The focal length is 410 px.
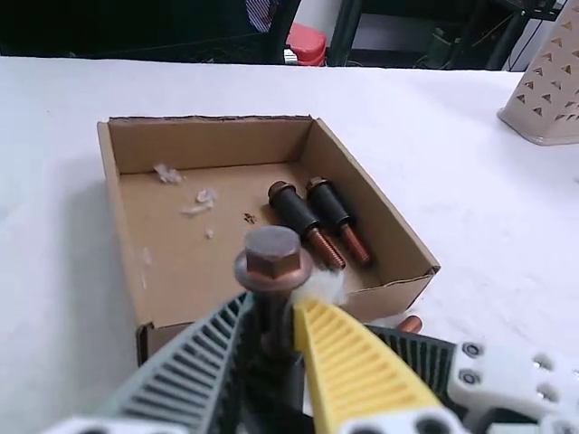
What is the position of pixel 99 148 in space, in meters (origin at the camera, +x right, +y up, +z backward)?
(-0.162, 0.060, -0.349)

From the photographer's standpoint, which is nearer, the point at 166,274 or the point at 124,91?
the point at 166,274

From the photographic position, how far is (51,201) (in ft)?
0.972

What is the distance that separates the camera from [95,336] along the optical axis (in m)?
0.229

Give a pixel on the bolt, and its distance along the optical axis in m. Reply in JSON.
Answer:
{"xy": [273, 258], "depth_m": 0.114}

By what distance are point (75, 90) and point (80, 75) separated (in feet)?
0.106

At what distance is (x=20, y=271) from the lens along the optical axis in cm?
25.0

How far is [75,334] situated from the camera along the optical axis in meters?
0.228

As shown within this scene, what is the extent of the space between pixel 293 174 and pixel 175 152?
4.18 inches

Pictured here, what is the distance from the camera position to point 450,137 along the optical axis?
467mm

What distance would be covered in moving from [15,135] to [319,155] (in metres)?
0.254

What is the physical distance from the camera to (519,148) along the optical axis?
47.5 cm

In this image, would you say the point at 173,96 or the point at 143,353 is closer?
the point at 143,353

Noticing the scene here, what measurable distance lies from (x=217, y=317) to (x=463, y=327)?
22.0cm

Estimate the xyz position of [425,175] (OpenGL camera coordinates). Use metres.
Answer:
(0.135, 0.043, -0.407)

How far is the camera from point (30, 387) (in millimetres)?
202

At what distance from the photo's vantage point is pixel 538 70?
51.3 centimetres

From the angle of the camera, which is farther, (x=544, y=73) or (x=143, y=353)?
(x=544, y=73)
